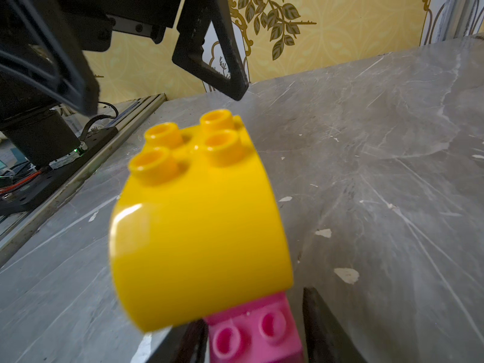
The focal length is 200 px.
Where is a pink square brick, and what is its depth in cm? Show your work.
Location: (254, 336)
Edges: (209, 339), (296, 327)
Apparent size = √((296 − 209)² + (339 − 327)²) = 88 px
Actual size ≈ 2.7 cm
Depth = focal length × actual size ÷ apparent size = 200 × 2.7 ÷ 88 = 6.1 cm
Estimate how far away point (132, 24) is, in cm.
13.7
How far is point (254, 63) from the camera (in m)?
0.504
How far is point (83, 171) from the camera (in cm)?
27.7
